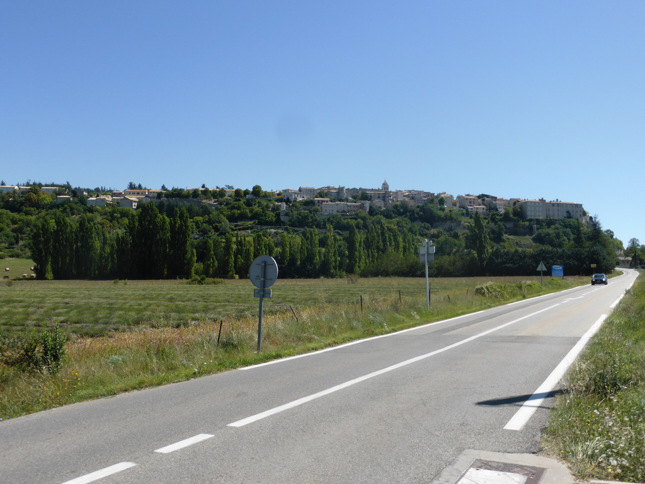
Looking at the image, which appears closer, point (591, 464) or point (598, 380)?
point (591, 464)

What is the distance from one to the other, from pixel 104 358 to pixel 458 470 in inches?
346

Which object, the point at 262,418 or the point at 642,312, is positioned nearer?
the point at 262,418

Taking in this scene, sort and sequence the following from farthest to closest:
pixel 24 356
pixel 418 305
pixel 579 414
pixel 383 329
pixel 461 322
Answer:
pixel 418 305, pixel 461 322, pixel 383 329, pixel 24 356, pixel 579 414

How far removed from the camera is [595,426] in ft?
17.8

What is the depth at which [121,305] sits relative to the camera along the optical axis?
124ft

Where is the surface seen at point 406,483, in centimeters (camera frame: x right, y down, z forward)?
(70, 200, 431)

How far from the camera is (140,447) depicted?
527cm

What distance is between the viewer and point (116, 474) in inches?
176

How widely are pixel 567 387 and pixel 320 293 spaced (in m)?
44.4

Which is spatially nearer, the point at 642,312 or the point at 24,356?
the point at 24,356

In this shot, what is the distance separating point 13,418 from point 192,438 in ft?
9.77

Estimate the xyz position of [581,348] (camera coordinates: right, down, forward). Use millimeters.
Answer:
(6292, 2576, 12586)

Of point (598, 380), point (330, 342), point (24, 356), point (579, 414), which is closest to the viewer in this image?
point (579, 414)

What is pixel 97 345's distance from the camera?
14.2m

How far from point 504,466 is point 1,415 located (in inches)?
253

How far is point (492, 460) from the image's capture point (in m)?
4.85

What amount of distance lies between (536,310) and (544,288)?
28.5m

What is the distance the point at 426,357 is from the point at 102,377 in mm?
6655

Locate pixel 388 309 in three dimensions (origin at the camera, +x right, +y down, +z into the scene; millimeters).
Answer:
(2836, 2863, 22125)

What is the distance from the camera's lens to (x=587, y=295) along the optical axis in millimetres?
40344

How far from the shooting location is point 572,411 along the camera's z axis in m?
6.14

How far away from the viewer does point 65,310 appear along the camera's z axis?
112ft
